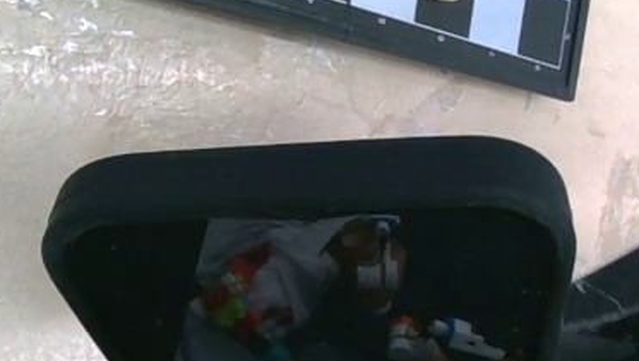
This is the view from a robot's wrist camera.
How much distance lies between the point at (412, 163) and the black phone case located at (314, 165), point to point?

13 mm

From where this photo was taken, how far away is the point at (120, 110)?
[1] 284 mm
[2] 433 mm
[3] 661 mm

1

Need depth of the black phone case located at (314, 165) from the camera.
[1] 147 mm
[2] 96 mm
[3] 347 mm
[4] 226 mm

2

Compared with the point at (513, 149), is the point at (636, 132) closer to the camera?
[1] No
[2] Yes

1

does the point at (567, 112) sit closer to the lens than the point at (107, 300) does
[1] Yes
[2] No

2

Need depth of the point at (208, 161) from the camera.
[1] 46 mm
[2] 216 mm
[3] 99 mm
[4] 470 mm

3

